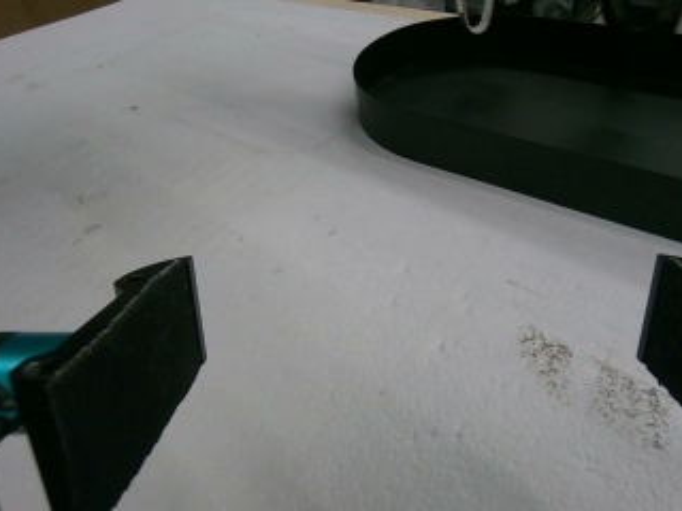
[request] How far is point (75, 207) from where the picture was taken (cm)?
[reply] 26.6 centimeters
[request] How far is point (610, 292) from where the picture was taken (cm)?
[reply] 17.4 centimeters
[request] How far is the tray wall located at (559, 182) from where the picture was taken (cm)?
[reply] 20.7 centimeters
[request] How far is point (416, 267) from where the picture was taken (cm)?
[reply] 19.8 centimeters
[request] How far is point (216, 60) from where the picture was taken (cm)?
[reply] 41.0 centimeters
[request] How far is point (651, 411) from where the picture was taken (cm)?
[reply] 13.9 centimeters
